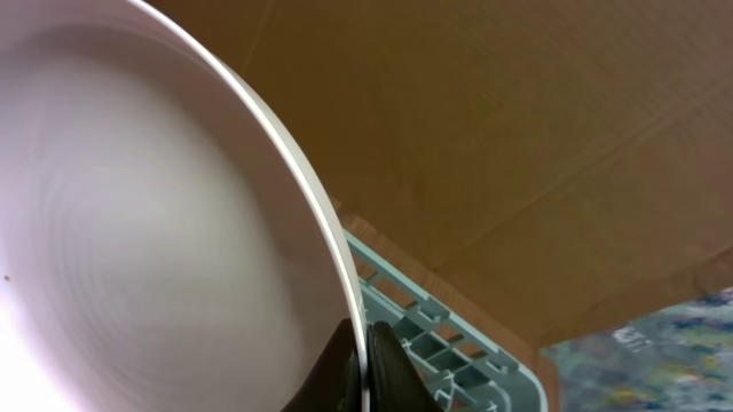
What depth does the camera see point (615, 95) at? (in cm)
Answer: 35.0
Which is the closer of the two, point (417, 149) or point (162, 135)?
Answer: point (162, 135)
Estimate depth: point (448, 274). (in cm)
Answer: 55.4
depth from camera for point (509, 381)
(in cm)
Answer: 40.2
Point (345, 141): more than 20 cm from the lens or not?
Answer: yes
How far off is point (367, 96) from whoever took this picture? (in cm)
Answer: 44.5
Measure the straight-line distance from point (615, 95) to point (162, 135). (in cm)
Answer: 39.2
